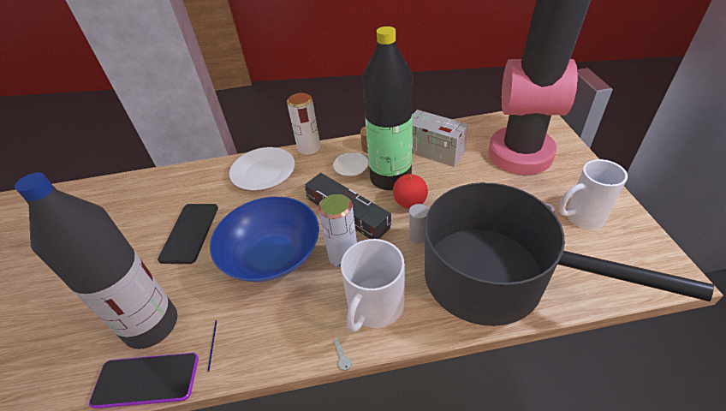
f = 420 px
Q: What's the depth of the cylinder near (417, 223) in this frame?
A: 72.7 cm
Q: What's the depth of the mug near (594, 194) in this frame?
A: 70.8 cm
Q: What's the depth of the plate near (262, 169) in this frame?
A: 94.1 cm
Q: What's the depth of the bottle near (388, 111) in this frame?
A: 73.6 cm
Q: What's the depth of the point at (697, 395) in this frame?
A: 138.6 cm
Q: What's the depth of the point at (556, 122) in this frame?
A: 99.3 cm
Q: Give the depth of the point at (550, 239) relative to the camera.
A: 65.9 cm
Q: How far off is the mug near (594, 194) from the plate near (262, 169)?
A: 65.5 cm
